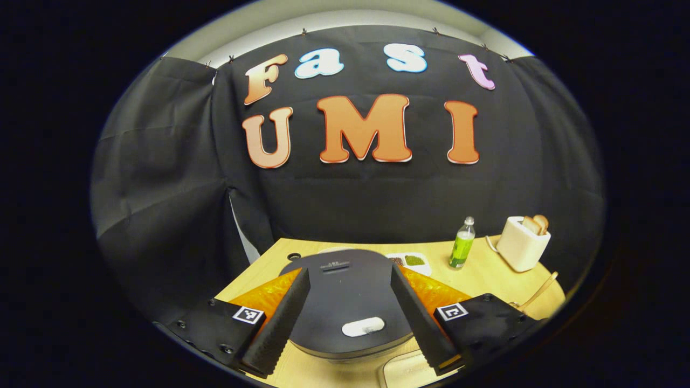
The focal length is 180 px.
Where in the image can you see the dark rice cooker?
(345, 302)

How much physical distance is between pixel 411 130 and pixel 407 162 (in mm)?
148

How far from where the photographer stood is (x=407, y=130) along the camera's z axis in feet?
1.94

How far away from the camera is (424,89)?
1.699 ft

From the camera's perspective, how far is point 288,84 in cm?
60.0

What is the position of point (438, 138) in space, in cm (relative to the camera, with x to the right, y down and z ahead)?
(36.9, -26.5, 58.0)

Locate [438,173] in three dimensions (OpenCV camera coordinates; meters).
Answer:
(0.378, -0.109, 0.626)

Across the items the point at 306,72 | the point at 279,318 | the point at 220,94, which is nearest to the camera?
the point at 279,318

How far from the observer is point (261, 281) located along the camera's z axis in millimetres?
477

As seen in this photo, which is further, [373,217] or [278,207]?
[278,207]

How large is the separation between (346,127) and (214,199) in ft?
2.65

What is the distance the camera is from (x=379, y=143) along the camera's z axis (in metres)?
0.62

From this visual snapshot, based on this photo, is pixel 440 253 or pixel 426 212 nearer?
pixel 440 253

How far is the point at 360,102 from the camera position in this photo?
1.901 ft

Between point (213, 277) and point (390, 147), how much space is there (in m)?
1.21

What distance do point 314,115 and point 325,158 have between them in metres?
0.22

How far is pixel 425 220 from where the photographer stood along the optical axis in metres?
0.70

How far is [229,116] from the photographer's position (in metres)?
0.73
